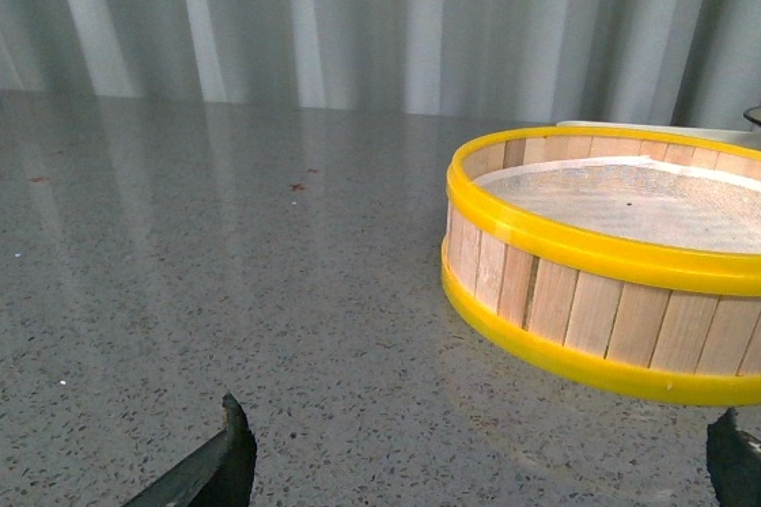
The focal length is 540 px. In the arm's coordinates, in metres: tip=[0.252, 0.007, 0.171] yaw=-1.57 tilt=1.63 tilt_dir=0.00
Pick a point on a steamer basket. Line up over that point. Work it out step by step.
Steamer basket: at (665, 324)
Where the gripper would land: below the image
Error right in the image ~ 0.084 m
Error up in the image ~ 0.105 m
Image right, in the arm's axes = (cos(yaw), sin(yaw)) = (cos(-1.57), sin(-1.57)) = (0.001, -1.000)
Image up, in the arm's axes = (-sin(yaw), cos(yaw)) = (1.000, 0.001)
Move = error right * image right + error up * image up = 0.084 * (0.001, -1.000) + 0.105 * (1.000, 0.001) = (0.105, -0.084) m
Target = tip + move = (0.252, 0.007) + (0.105, -0.084) = (0.357, -0.077) m
Distance to move = sqrt(0.105**2 + (-0.084)**2) = 0.134 m
Already lined up (within 0.02 m)? 0.134 >= 0.02, so no
